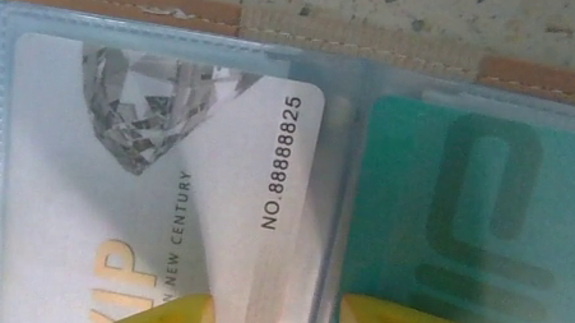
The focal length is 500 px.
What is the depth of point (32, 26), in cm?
8.6
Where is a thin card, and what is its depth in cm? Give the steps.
Pixel: (156, 167)
Opposite edges: (5, 208), (257, 257)
Apparent size = sqrt((257 - 5)^2 + (257 - 208)^2) = 257 px
Physical size ≈ 4.8 cm
Depth = focal length * physical size / apparent size = 500 * 4.8 / 257 = 9.3 cm
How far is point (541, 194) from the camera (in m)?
0.074
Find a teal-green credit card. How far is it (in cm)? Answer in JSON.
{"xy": [529, 234], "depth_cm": 7.5}
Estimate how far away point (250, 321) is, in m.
0.093
